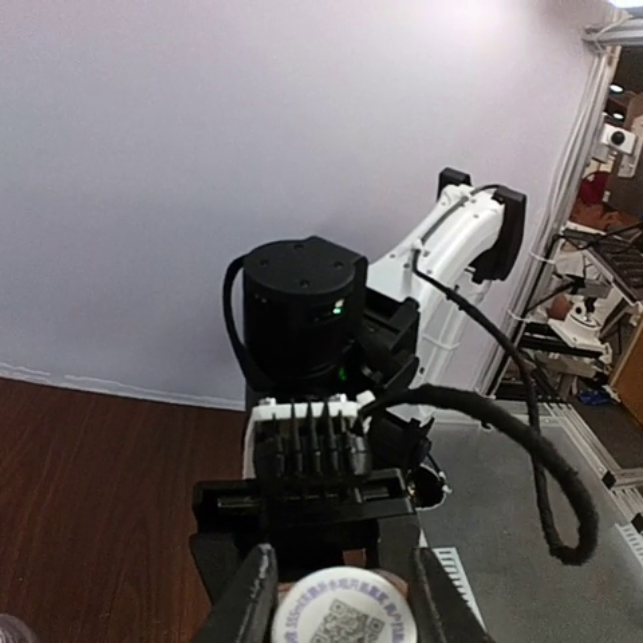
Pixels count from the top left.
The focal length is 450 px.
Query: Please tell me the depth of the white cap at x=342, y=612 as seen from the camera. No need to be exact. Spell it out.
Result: Eight centimetres
